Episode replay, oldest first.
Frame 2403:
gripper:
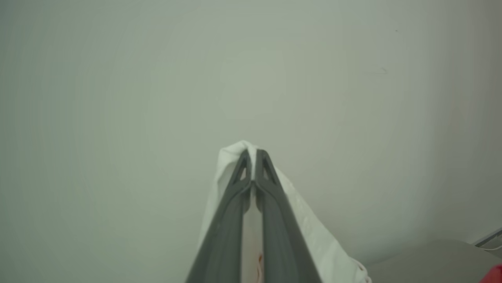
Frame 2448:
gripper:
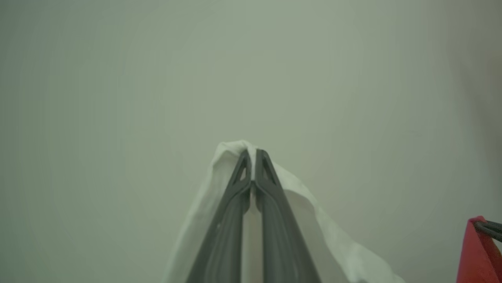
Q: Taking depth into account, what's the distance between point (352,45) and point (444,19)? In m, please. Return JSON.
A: {"value_m": 0.306}
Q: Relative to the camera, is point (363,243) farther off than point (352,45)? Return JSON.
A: {"value": false}
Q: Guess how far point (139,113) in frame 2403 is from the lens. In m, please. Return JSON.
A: {"value_m": 0.378}
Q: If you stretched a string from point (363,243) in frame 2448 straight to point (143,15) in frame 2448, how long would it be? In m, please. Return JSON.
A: {"value_m": 0.604}
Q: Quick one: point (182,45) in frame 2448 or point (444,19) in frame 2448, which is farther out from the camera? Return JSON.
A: {"value": "point (444,19) in frame 2448"}
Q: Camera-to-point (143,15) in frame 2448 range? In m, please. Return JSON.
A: {"value_m": 0.374}
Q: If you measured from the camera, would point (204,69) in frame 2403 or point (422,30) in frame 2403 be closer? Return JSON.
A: {"value": "point (204,69) in frame 2403"}
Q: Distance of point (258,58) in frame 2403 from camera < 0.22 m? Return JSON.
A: {"value": false}
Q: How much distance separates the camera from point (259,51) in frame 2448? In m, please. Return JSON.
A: {"value_m": 0.399}
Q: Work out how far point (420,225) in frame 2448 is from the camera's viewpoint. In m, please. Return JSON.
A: {"value_m": 0.359}
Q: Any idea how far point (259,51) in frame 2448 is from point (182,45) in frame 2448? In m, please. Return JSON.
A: {"value_m": 0.155}
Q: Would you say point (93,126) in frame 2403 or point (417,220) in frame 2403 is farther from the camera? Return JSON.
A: {"value": "point (417,220) in frame 2403"}
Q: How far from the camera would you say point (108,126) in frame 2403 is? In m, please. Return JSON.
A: {"value_m": 0.369}
